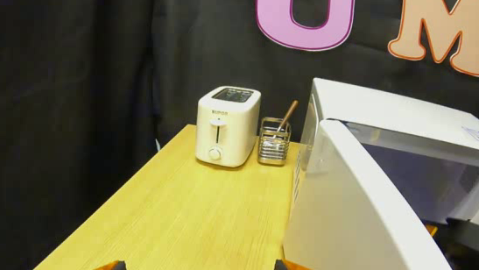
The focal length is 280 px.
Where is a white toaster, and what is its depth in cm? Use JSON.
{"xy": [227, 124], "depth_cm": 61.4}
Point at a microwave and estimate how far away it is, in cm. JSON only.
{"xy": [412, 121], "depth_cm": 32.7}
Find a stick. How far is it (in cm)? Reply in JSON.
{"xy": [289, 112], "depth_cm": 72.4}
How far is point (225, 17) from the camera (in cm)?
76.0
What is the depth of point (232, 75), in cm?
83.4
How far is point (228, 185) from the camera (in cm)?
58.9
